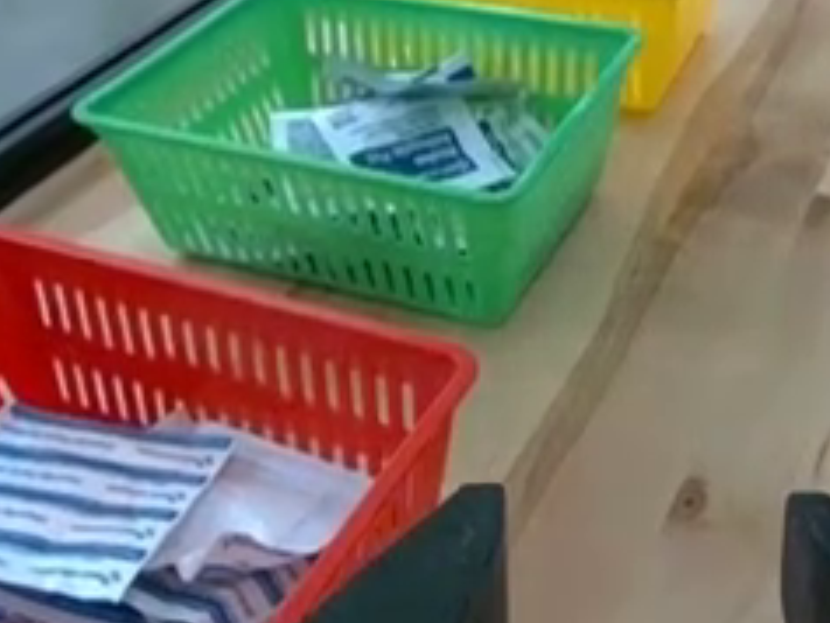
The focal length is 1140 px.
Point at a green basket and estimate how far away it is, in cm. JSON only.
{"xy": [415, 243], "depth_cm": 33.0}
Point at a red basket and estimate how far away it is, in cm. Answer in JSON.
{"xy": [71, 330], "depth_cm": 30.0}
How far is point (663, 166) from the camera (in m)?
0.42
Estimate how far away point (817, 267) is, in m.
0.37
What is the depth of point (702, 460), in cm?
30.4
